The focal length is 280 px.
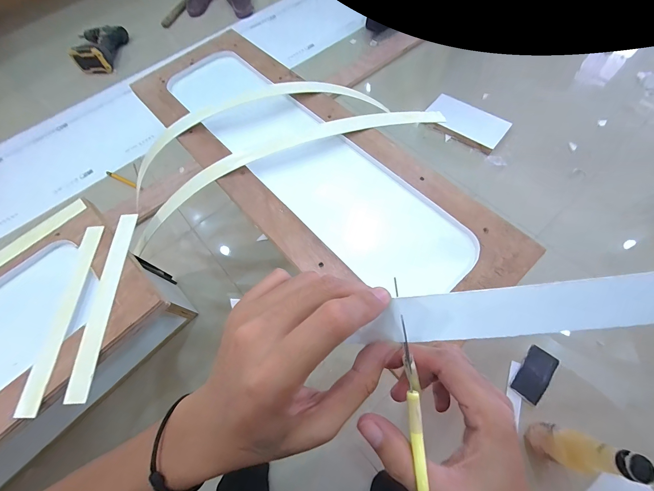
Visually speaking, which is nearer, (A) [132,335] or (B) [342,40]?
(A) [132,335]

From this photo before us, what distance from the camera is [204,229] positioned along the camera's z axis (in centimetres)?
76.1

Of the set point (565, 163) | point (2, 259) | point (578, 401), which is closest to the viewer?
point (2, 259)

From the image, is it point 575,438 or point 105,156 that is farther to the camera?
point 105,156

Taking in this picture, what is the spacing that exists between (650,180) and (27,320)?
1335 millimetres

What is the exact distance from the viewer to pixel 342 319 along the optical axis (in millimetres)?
118

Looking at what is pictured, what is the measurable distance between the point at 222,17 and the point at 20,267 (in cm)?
132.6

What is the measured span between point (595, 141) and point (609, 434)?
2.346ft

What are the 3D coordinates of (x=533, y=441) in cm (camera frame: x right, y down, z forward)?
(35.2, 33.4, 48.0)

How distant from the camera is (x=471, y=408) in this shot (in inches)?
6.59

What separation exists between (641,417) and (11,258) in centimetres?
110.4

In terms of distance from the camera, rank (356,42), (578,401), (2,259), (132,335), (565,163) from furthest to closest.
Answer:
(356,42)
(565,163)
(578,401)
(2,259)
(132,335)

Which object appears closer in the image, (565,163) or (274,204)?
(274,204)

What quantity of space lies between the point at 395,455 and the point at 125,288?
1.243ft

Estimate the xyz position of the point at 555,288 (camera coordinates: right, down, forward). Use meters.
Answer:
(0.114, 0.022, 0.141)

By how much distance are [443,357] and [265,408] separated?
114 mm

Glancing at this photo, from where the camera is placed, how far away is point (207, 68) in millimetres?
534

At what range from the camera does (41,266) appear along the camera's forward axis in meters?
0.421

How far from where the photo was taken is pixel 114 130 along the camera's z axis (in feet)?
3.429

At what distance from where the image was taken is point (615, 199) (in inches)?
26.89

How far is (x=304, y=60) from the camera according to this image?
0.921 meters

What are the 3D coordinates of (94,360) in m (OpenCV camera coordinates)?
(-0.276, 0.136, 0.335)

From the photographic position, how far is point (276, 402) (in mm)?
122
